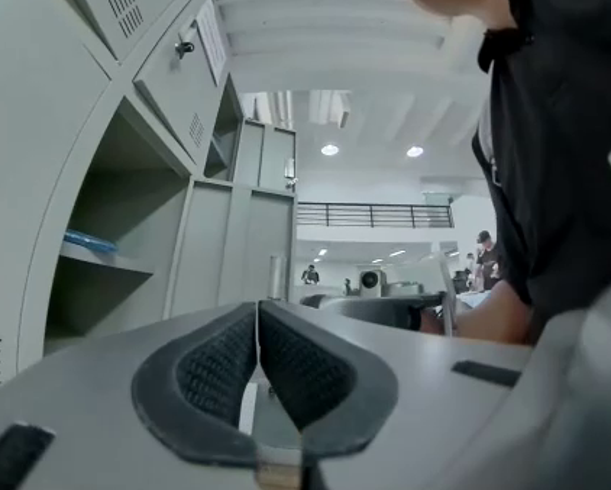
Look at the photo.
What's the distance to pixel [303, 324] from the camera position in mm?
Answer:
93 mm
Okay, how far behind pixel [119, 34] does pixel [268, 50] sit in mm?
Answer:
1200 mm
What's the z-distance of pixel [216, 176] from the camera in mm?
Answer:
794 mm
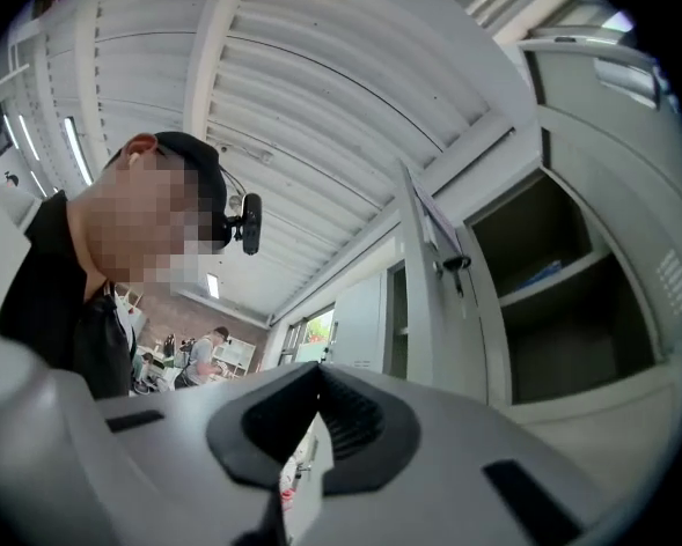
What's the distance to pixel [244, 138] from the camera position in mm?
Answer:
1144 mm
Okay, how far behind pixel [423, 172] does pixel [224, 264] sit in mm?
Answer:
1483 mm
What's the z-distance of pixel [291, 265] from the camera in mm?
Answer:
2538 mm
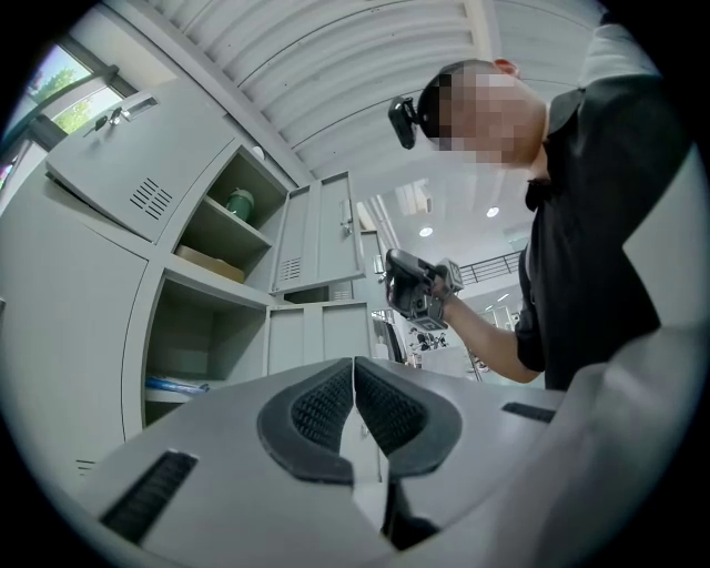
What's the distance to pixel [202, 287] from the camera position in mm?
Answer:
262 mm
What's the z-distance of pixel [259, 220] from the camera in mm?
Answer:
642 mm
